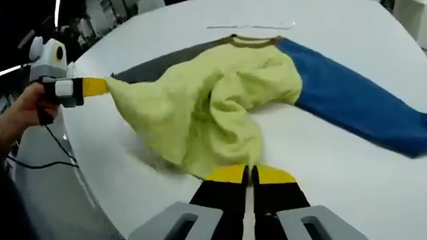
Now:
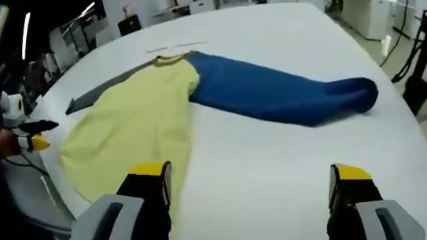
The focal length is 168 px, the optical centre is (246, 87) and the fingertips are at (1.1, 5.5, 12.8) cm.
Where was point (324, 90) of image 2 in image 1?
[421, 122]
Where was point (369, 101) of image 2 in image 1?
out of view
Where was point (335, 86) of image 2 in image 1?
out of view
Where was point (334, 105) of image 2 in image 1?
out of view
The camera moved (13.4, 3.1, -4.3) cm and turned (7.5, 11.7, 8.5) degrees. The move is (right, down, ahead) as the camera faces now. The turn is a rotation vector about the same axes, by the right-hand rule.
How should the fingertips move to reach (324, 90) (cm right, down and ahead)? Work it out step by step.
In image 1: (421, 122)
Lens distortion: too large to triangulate
Depth by eye ≈ 23.2 cm
Right of the camera ≈ 11.7 cm
Down from the camera ≈ 0.6 cm
Offset = (right, down, depth) - fingertips = (11.7, 0.6, 23.2) - (1.1, 5.5, 12.8) = (10.6, -4.9, 10.4) cm
Would closing now pinch that exact spot? no
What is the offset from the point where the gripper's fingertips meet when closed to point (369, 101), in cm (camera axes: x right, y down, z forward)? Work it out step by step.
In image 1: out of view, so can't triangulate
Depth by eye ≈ 19.0 cm
Right of the camera ≈ 17.5 cm
Down from the camera ≈ 2.1 cm
Offset = (right, down, depth) - fingertips = (17.5, 2.1, 19.0) - (1.1, 5.5, 12.8) = (16.4, -3.4, 6.2) cm
Would closing now pinch that exact spot? no
